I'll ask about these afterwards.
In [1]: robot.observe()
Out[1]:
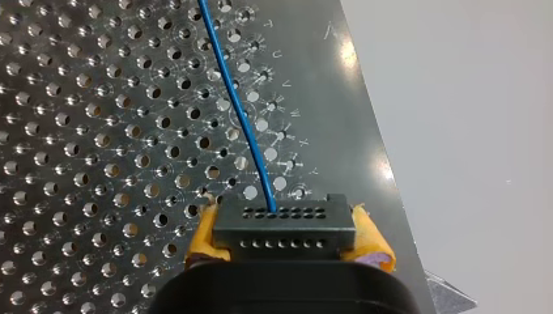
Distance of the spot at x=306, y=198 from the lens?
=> Roughly 25.4 cm from the viewpoint.
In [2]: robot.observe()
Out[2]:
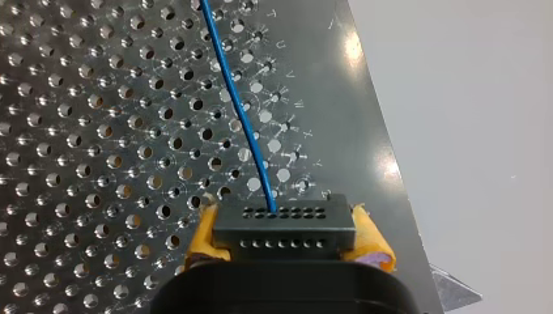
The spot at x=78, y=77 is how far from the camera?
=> Its depth is about 25.2 cm.
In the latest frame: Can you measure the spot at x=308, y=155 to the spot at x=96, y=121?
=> About 13.7 cm apart.
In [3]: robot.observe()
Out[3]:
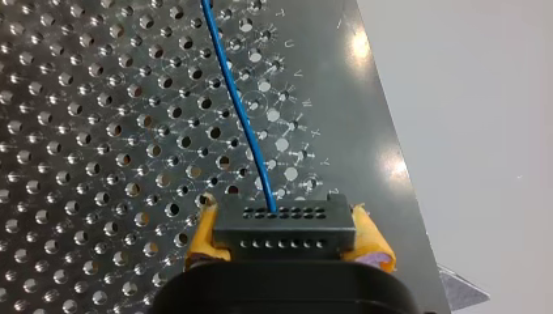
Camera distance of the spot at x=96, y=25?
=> 25.5 cm or so.
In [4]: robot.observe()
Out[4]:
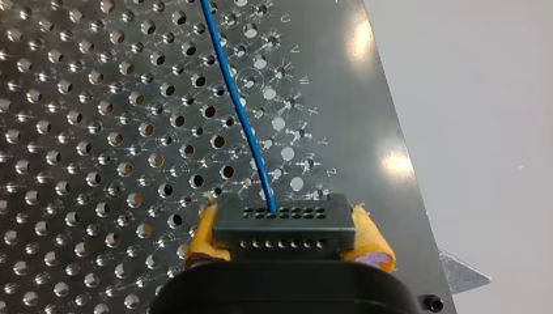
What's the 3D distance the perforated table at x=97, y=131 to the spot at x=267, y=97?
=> About 10.8 cm apart.
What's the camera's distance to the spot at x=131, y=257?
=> Estimated at 24.4 cm.
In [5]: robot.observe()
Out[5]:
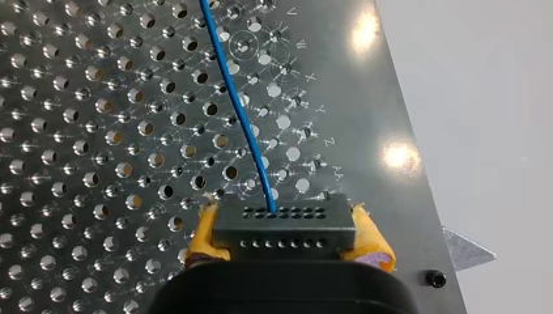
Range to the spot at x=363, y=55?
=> Around 23.6 cm.
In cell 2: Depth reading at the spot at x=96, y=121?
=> 25.1 cm from the camera.
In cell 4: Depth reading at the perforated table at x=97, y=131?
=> 24.7 cm.
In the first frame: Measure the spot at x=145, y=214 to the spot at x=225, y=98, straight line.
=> They're about 9.0 cm apart.
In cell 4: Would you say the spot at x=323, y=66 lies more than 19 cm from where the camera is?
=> Yes
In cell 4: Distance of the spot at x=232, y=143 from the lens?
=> It's roughly 24.6 cm from the lens.
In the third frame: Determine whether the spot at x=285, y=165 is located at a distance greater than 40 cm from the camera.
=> No
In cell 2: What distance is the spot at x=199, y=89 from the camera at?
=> The depth is 25.2 cm.
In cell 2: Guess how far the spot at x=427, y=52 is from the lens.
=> The depth is 26.0 cm.
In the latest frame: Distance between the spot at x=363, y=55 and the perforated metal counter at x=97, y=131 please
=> About 16.5 cm, straight-line.
